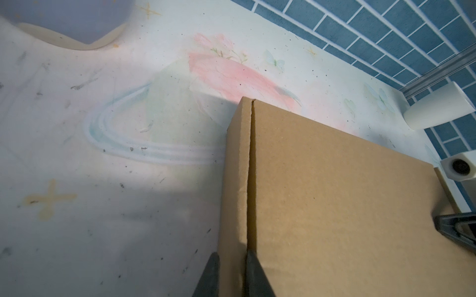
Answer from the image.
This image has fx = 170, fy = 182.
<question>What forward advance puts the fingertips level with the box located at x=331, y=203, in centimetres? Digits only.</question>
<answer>4</answer>
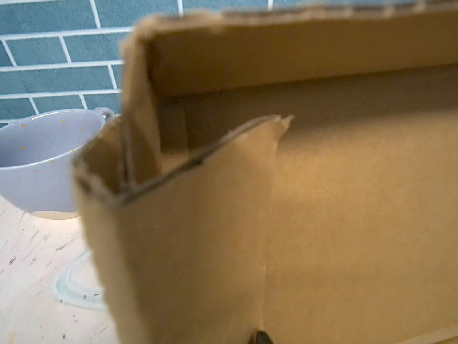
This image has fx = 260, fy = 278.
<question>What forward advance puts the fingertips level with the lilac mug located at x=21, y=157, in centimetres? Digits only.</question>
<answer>21</answer>
